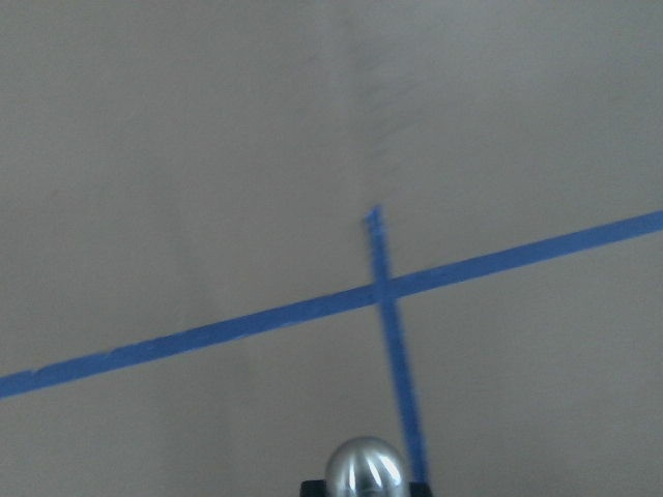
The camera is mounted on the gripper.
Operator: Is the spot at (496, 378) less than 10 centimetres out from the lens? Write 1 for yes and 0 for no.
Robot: 0
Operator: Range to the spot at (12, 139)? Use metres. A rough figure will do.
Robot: 0.26 metres
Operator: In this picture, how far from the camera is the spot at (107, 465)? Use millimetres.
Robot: 255 millimetres
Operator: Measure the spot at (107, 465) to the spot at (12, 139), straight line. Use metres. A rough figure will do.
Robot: 0.18 metres
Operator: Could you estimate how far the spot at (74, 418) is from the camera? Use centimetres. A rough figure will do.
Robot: 25 centimetres
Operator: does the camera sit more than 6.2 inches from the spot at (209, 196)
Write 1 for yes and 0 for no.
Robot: 1
